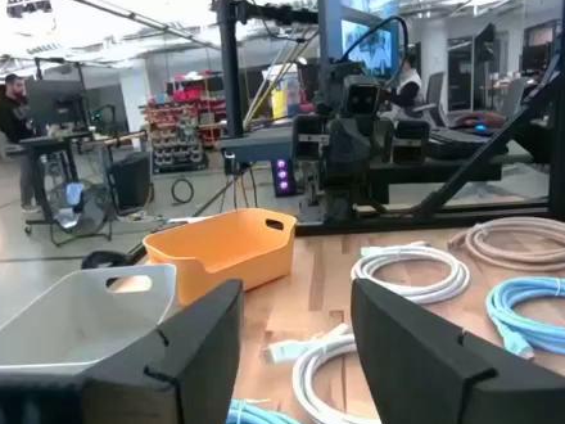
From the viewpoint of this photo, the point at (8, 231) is 3408mm away.
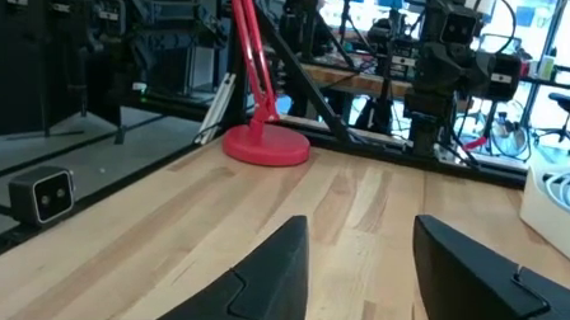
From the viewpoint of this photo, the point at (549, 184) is 520mm away.
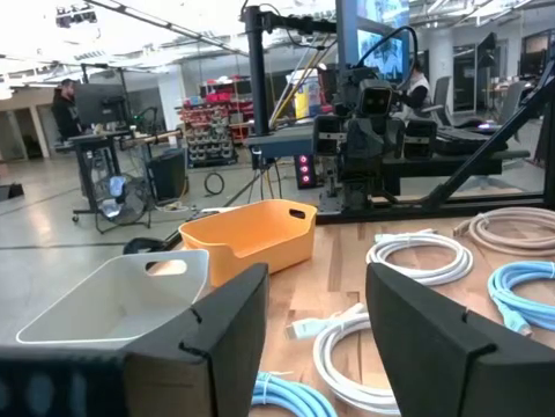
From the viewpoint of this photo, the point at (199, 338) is 63mm away.
